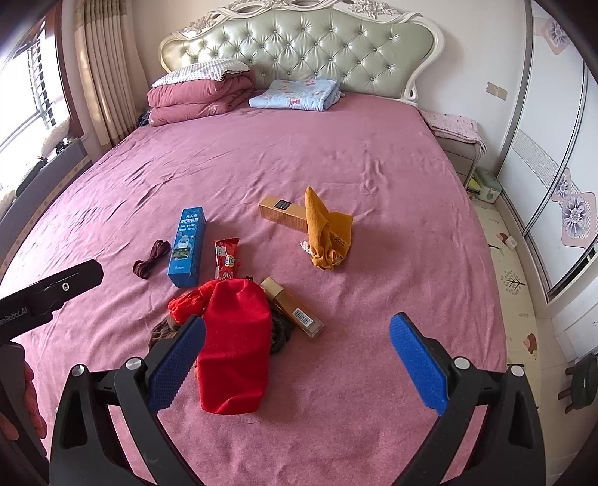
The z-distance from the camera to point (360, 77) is 114.8 cm.
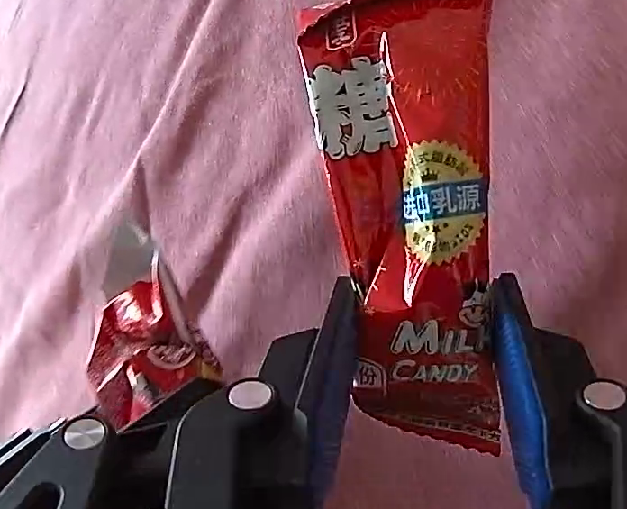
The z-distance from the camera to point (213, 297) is 20.7 cm.
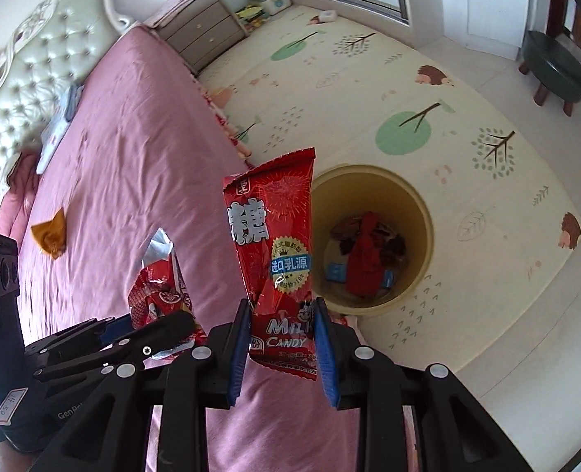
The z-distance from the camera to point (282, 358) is 11.1 cm.
